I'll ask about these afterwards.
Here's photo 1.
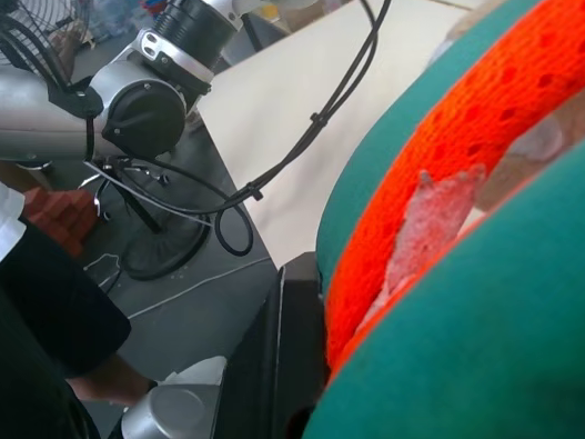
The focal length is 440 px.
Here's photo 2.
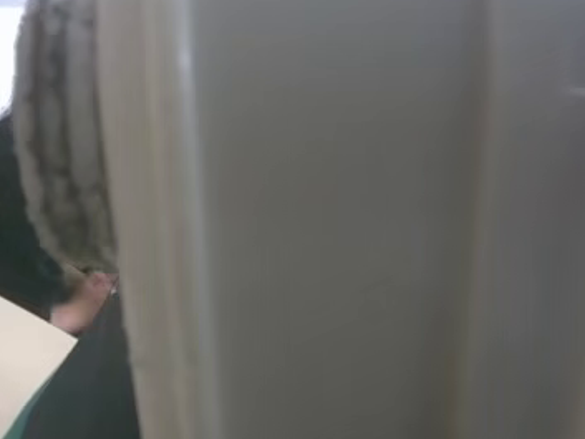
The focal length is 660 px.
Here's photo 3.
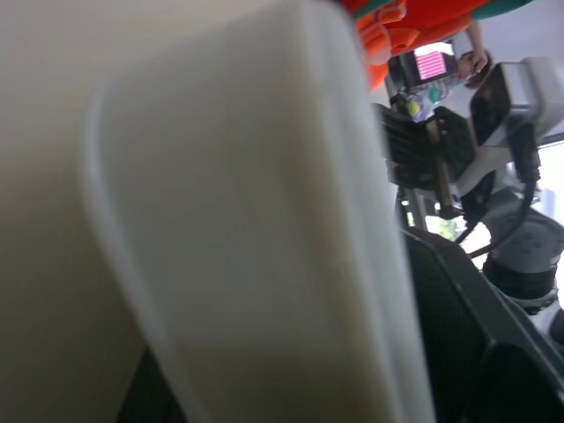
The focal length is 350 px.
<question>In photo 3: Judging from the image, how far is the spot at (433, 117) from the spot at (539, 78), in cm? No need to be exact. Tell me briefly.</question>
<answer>Estimated: 7cm.</answer>
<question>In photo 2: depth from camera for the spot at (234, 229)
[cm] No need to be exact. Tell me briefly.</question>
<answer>Approximately 5cm.</answer>
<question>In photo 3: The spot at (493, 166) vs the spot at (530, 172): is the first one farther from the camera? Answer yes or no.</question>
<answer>yes</answer>
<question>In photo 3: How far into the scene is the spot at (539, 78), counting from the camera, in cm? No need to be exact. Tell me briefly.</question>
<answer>About 20cm from the camera.</answer>
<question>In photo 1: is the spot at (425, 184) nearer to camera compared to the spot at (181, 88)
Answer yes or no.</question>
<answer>yes</answer>
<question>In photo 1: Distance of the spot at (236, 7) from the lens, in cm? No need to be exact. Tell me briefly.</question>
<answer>33cm.</answer>
